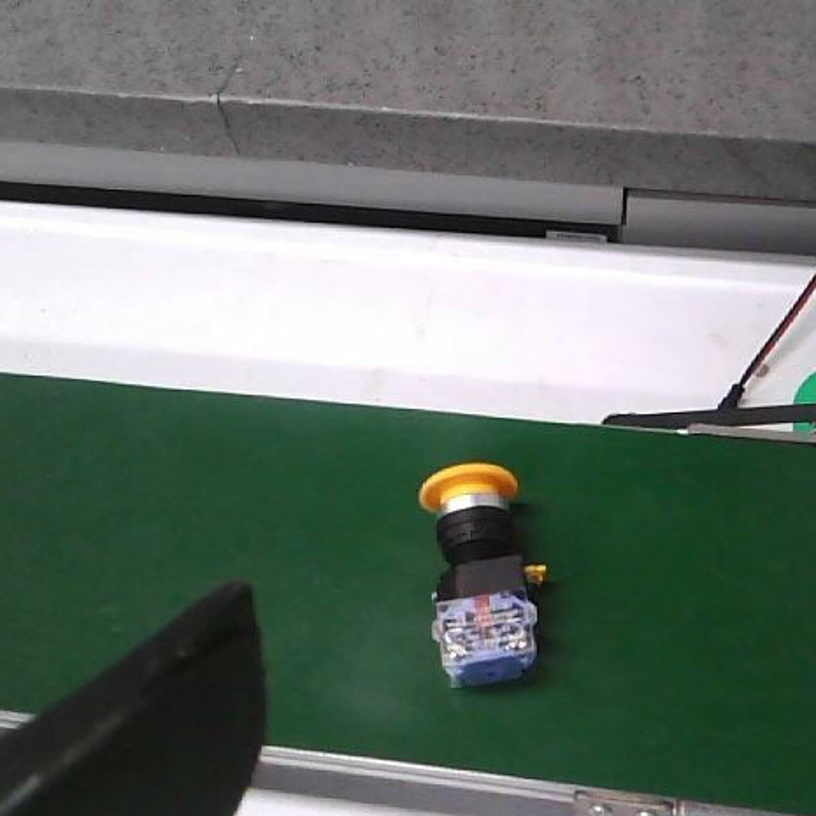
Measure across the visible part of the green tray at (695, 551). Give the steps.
Physical size ≈ 14.2 cm
Edge pixels: (412, 760), (442, 414)
Size in the image = √((442 − 412)² + (760 − 414)²) = 347 px
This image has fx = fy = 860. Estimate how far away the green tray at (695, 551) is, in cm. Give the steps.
Distance from the camera = focal length × physical size ÷ size in the image = 860 × 14.2 ÷ 347 = 35.2 cm
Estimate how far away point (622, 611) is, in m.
0.327
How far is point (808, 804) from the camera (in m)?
0.284
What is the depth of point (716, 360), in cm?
48.0
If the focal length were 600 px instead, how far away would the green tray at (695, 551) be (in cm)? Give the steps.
Distance from the camera = focal length × physical size ÷ size in the image = 600 × 14.2 ÷ 347 = 24.6 cm
